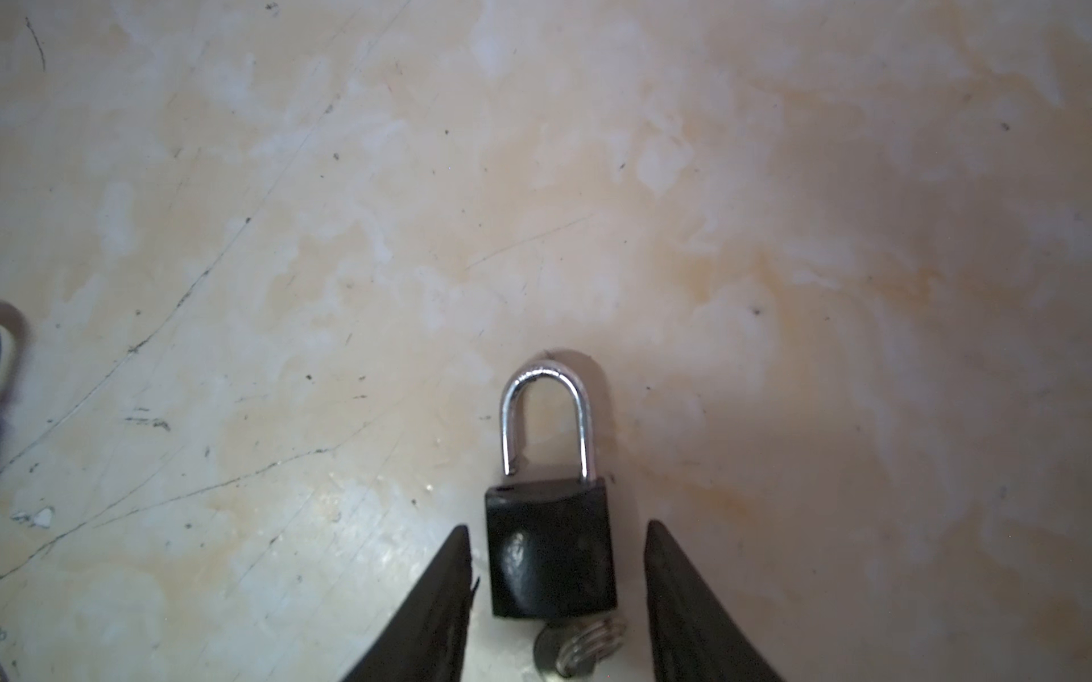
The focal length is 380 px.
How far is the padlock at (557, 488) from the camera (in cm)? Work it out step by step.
True span: about 3.1 cm
Edge pixels: (485, 495), (605, 485)
Span in pixels = sqrt((605 - 485)^2 + (495 - 485)^2) = 120 px
Depth = focal length * true span / span in pixels = 380 * 3.1 / 120 = 9.8 cm
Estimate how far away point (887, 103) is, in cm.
10.7
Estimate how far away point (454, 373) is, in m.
0.112
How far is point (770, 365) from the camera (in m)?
0.103
